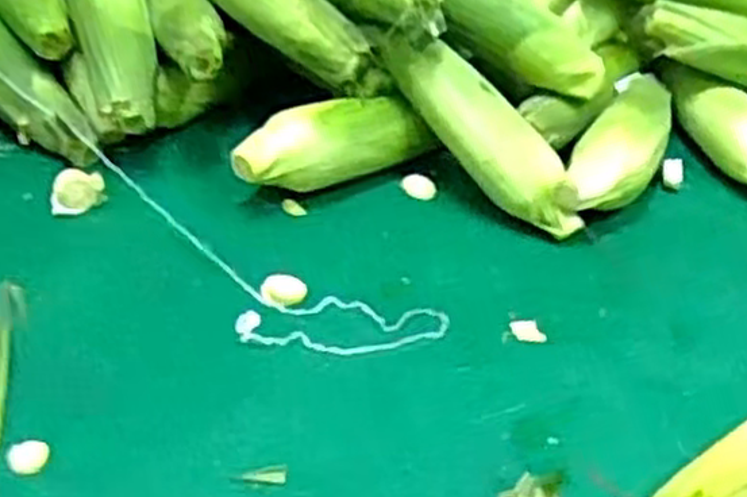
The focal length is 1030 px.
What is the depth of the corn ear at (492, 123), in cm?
76.6
